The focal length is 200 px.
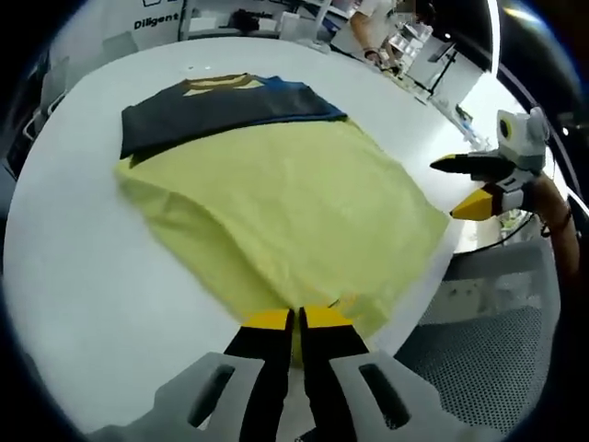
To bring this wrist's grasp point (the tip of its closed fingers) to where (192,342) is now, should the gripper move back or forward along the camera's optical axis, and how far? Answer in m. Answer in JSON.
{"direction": "back", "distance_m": 0.027}

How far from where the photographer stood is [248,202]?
0.16m

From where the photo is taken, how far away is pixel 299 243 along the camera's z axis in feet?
0.52

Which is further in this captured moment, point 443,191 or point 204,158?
point 443,191

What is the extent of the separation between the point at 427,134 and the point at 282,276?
2.026 ft

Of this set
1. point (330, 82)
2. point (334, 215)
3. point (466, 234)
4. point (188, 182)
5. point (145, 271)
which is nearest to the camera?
point (145, 271)

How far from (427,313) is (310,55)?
91.8cm

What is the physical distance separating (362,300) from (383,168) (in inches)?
7.44

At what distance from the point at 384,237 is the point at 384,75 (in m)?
1.44

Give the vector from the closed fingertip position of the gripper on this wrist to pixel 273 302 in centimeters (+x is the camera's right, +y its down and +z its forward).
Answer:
(-1.5, 0.7, 0.4)

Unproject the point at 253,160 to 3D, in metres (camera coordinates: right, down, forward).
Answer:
(-0.046, -0.062, 0.188)

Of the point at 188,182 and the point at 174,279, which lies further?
the point at 188,182

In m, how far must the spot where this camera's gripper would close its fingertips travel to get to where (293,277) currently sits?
0.02

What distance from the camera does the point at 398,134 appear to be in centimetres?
35.4

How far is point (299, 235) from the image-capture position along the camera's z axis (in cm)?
16.1

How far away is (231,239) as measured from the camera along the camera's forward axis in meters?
0.14

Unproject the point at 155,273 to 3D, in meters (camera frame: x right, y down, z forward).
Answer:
(-0.104, 0.038, 0.110)

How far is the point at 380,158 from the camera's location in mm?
266

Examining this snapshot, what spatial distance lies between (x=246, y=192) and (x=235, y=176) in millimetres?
22

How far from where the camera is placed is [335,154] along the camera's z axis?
9.21 inches

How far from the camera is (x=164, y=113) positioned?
0.18 m

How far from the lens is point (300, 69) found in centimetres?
41.8

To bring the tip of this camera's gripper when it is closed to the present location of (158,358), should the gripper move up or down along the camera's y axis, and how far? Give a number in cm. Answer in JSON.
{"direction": "down", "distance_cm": 4.3}

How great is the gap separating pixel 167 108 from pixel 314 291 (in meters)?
0.29

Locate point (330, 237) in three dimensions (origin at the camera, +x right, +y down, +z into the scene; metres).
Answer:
(0.028, 0.014, 0.169)

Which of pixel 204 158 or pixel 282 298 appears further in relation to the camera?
pixel 204 158

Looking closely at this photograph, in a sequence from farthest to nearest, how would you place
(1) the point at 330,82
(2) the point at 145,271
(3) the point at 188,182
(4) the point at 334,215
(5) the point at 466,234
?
1. (1) the point at 330,82
2. (5) the point at 466,234
3. (4) the point at 334,215
4. (3) the point at 188,182
5. (2) the point at 145,271
